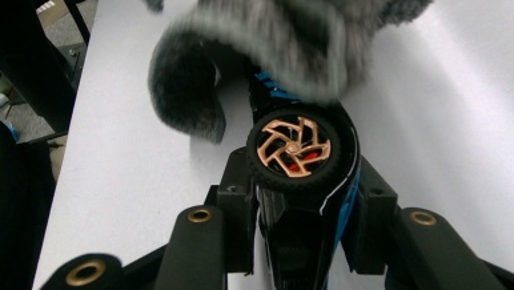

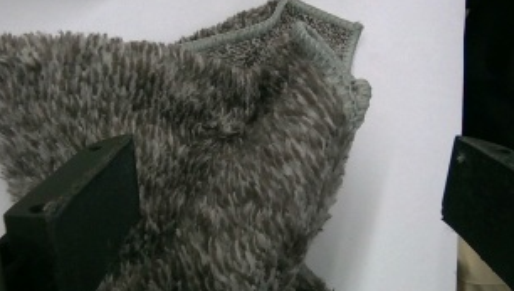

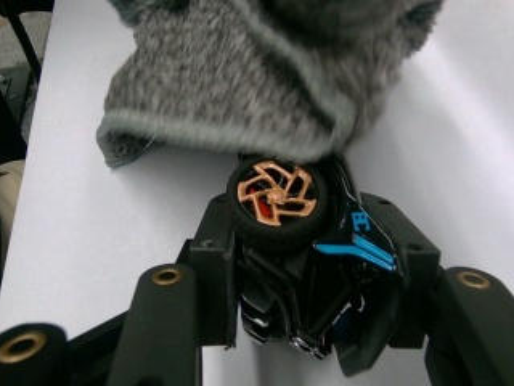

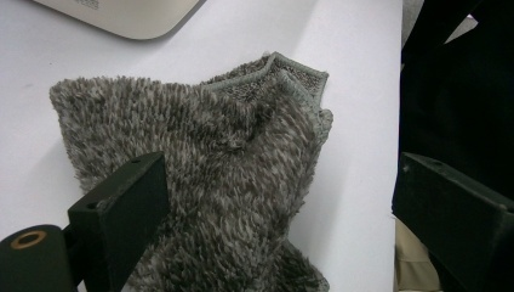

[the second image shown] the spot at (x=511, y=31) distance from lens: 32.2cm
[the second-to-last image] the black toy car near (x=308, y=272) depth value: 7.7cm
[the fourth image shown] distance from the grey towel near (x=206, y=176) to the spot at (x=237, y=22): 16.6cm
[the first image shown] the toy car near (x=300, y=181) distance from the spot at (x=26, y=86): 45.0cm
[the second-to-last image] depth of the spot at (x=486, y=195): 14.7cm
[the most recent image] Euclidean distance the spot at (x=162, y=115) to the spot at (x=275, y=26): 16.4cm
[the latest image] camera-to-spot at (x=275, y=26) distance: 24.0cm
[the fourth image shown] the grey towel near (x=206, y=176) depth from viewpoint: 12.5cm
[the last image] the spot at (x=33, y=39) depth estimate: 19.0cm
